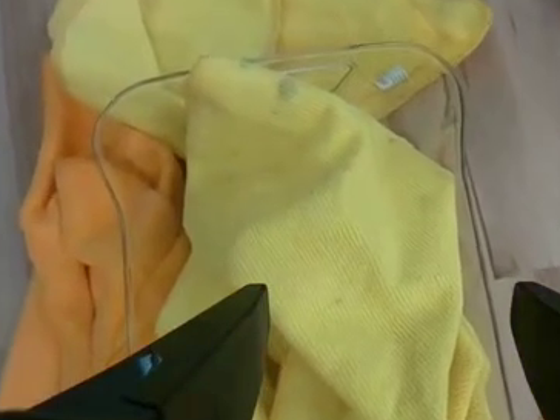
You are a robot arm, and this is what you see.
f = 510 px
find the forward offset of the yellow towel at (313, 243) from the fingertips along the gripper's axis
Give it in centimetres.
The axial distance from the jaws to the yellow towel at (313, 243) is 9.8 cm.
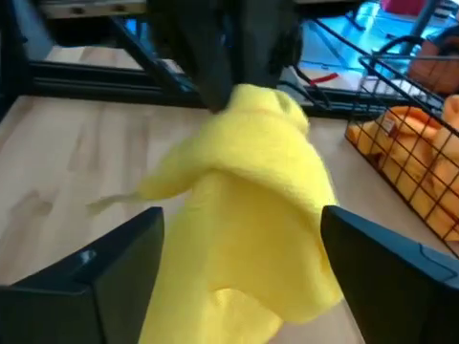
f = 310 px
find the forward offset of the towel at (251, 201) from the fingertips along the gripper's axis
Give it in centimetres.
The axial distance from the jaws to the towel at (251, 201) is 1.8 cm.
